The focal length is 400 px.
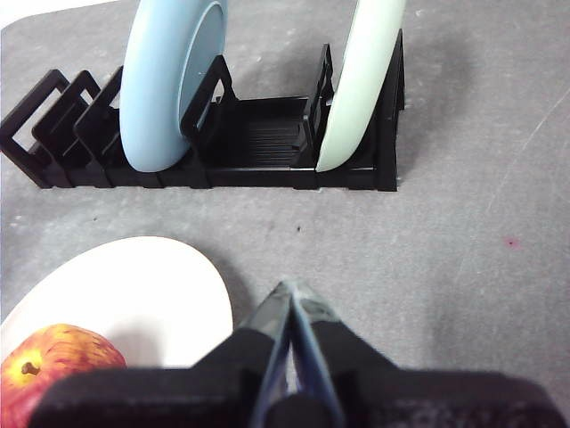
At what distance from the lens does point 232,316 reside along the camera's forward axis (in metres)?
0.304

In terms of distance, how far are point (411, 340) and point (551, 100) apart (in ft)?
0.842

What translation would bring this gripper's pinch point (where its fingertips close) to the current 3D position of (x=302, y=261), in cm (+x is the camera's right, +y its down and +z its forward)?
(0.8, 1.3, 18.4)

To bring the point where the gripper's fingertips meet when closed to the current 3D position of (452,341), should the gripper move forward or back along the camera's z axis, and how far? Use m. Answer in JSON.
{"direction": "forward", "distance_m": 0.121}

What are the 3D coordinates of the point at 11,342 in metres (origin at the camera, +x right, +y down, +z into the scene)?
(-0.220, 0.102, 0.314)

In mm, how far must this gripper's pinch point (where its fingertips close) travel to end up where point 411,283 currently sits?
175

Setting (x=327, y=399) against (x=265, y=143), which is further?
(x=265, y=143)

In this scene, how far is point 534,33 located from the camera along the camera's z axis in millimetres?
420

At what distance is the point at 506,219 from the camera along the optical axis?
297 mm

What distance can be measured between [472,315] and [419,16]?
38.7 centimetres

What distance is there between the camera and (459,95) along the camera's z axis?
390 mm

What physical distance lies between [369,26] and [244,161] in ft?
0.683

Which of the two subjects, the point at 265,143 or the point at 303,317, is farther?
the point at 265,143

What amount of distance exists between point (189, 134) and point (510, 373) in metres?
0.296

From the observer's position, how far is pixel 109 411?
5.2 centimetres

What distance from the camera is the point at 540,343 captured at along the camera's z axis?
0.793 ft

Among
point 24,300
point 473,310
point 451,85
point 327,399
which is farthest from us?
point 451,85

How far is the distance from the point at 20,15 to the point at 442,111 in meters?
0.925

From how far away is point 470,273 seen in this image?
0.279 metres

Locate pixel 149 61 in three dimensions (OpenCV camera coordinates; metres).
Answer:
(-0.095, -0.101, 0.269)

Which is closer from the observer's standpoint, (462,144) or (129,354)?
(129,354)

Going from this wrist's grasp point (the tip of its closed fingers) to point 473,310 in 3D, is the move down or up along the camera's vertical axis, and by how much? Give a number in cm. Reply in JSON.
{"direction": "down", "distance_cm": 3.8}

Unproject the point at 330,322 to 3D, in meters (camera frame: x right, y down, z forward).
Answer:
(0.010, 0.027, 0.099)

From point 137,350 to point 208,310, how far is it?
0.064m

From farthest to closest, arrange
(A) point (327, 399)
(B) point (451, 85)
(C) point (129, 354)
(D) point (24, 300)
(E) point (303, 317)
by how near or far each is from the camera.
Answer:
(B) point (451, 85) → (D) point (24, 300) → (C) point (129, 354) → (E) point (303, 317) → (A) point (327, 399)

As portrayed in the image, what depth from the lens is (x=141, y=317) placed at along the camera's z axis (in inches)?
12.69

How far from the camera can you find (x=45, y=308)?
0.330 metres
